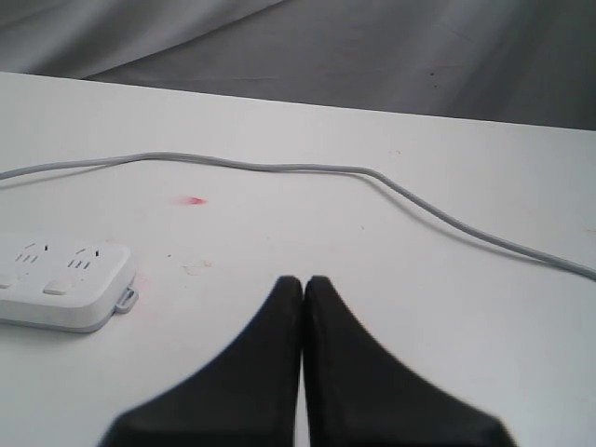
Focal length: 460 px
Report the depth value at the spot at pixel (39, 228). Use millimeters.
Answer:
435mm
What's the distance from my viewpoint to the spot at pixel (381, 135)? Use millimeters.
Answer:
621mm
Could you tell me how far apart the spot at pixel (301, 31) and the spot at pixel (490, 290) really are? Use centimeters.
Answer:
95.7cm
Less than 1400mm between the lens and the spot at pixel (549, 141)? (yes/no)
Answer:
Yes
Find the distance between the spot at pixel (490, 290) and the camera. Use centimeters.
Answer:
38.4cm
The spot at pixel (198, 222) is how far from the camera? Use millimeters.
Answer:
449mm
